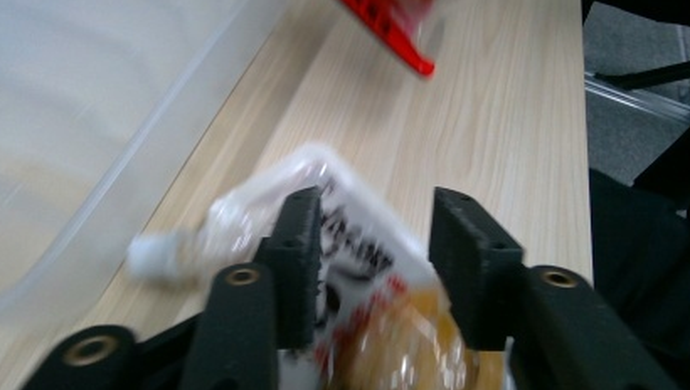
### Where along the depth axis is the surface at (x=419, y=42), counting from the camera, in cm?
~23.0 centimetres.

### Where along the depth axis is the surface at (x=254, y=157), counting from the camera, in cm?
~17.7 centimetres.

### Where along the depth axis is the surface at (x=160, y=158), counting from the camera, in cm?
~14.0 centimetres.

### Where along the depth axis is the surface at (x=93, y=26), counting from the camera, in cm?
~16.7 centimetres.

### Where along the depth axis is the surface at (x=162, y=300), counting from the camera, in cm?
~14.2 centimetres.

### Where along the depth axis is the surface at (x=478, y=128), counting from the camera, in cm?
~20.4 centimetres.

